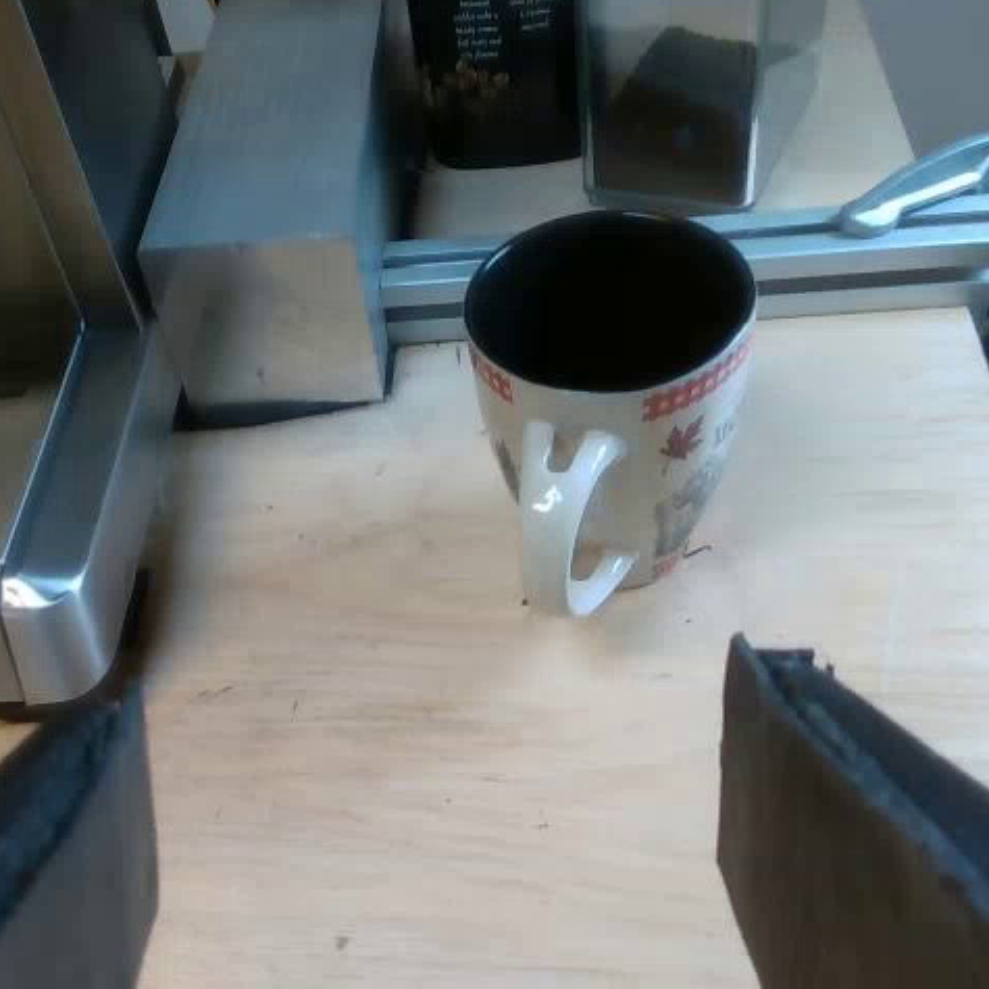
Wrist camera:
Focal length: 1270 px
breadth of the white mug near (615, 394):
7.3 cm
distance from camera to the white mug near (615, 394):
33.5 cm
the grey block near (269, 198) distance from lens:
46.1 cm
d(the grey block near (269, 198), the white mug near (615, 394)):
18.3 cm
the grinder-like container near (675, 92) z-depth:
51.5 cm
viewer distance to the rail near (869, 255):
47.5 cm
